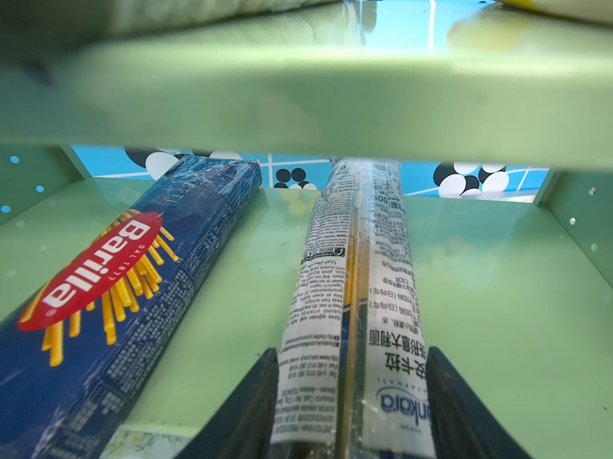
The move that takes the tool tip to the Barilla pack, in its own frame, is twelve centimetres left, one centimetre down and one centimetre forward.
